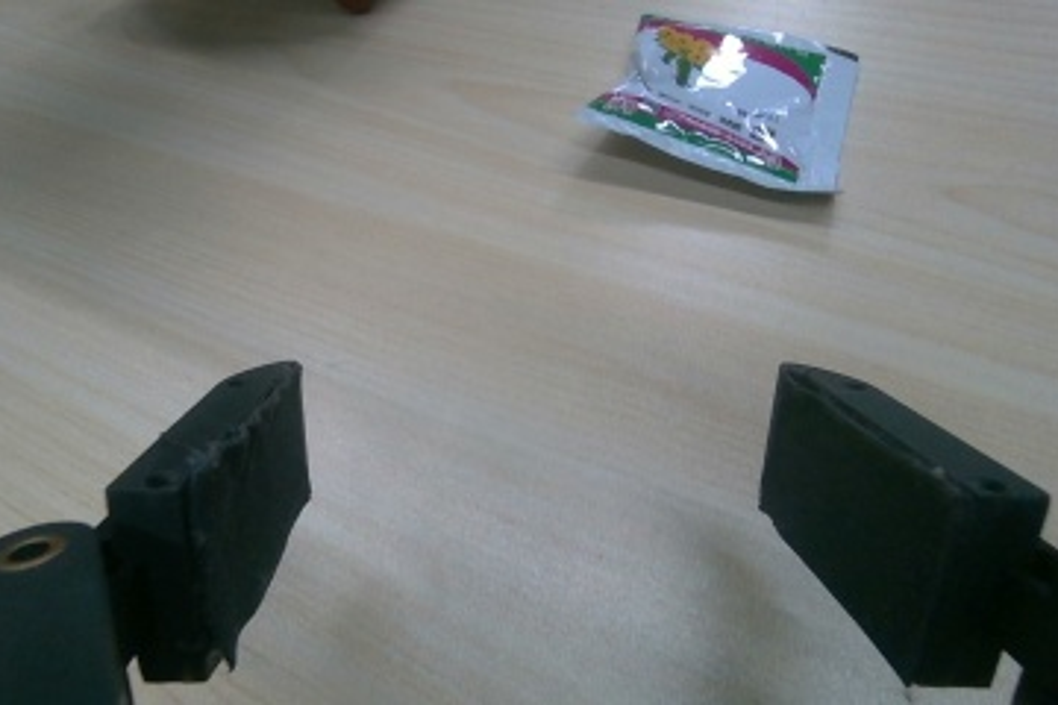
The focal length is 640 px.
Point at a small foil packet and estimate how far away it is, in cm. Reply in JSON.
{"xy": [727, 101], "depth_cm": 18.0}
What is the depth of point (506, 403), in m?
0.14
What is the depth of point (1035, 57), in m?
0.19
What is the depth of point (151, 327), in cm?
15.8
